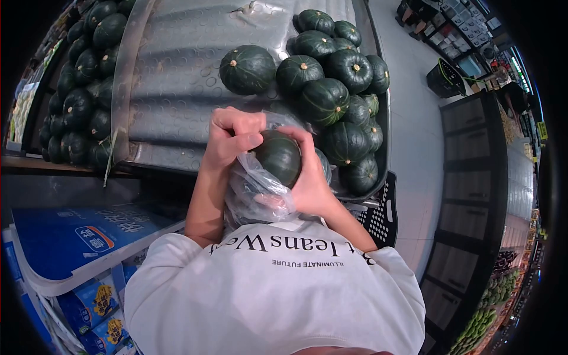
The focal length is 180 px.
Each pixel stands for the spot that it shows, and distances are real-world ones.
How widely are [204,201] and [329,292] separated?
0.233 m

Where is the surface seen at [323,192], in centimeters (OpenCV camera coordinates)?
(6.8, 0.8, 24.8)

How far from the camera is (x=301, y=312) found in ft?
0.492

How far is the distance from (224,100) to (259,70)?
0.126 meters

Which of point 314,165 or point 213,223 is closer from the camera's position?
point 314,165

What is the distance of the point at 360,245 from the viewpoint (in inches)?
11.51

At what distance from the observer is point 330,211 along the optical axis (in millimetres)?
259

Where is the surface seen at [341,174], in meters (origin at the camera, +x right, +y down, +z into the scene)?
(0.157, -0.031, 0.406)

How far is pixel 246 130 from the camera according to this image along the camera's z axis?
195 millimetres

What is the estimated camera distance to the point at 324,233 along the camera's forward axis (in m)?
0.278

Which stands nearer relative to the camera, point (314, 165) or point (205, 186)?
point (314, 165)

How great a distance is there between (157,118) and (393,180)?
111.1 centimetres

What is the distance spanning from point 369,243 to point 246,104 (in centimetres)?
37.9

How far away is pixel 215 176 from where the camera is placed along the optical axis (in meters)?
0.269

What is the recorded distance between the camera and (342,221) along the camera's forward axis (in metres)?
0.273

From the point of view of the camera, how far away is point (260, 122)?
22.8 cm

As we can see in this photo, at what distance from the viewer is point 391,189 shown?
2.932 feet

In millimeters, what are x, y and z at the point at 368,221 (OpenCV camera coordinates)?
(589, 217, 1028)

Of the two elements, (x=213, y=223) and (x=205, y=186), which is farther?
(x=213, y=223)

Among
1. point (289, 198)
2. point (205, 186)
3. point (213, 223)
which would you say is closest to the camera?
point (289, 198)

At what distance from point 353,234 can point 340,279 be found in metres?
0.112

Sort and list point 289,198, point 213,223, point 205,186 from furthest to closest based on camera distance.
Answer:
point 213,223 > point 205,186 > point 289,198

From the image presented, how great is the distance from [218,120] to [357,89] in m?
0.264
